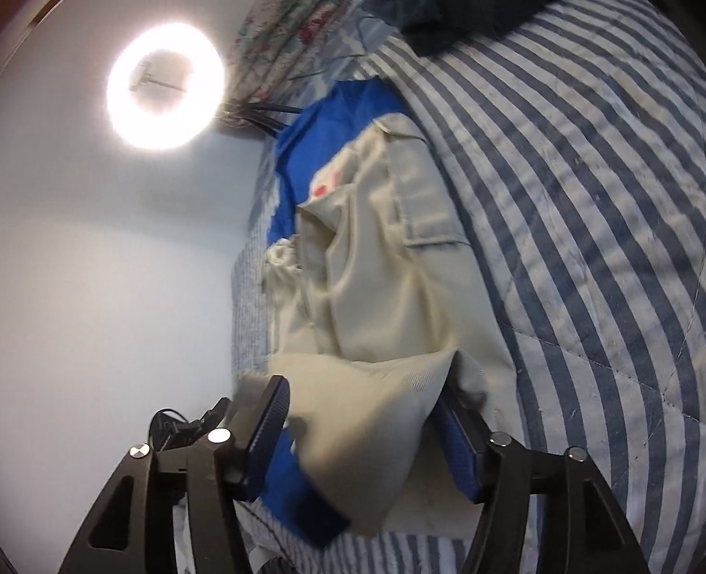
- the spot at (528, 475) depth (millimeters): 51
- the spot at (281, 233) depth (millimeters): 436
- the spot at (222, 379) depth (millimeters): 629
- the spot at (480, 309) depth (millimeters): 154
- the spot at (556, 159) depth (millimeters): 128
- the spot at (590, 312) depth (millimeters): 106
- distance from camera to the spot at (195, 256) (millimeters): 726
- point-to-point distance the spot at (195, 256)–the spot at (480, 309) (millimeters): 781
